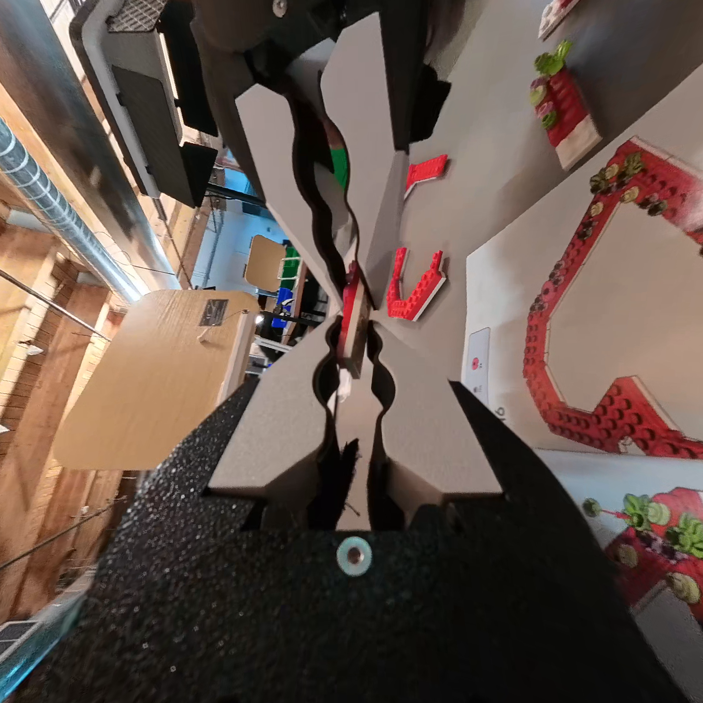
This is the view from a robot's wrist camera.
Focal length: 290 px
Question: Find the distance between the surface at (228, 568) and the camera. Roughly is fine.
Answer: 2in from the camera.

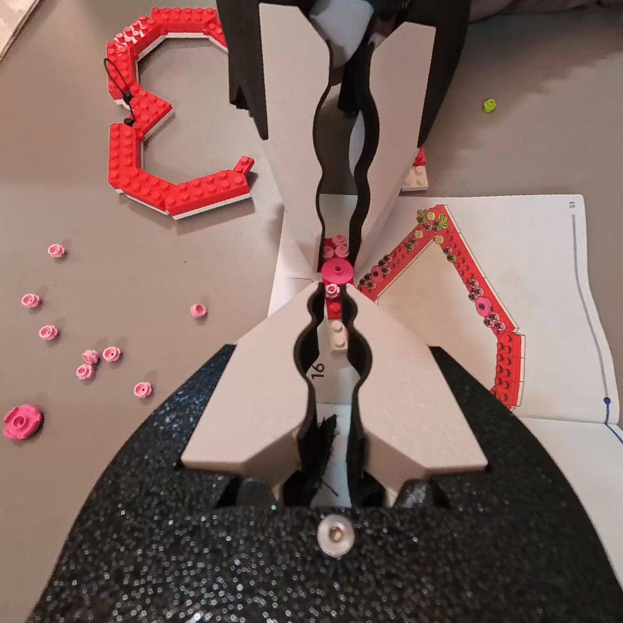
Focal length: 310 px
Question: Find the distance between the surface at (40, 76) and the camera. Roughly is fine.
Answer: 10in from the camera.

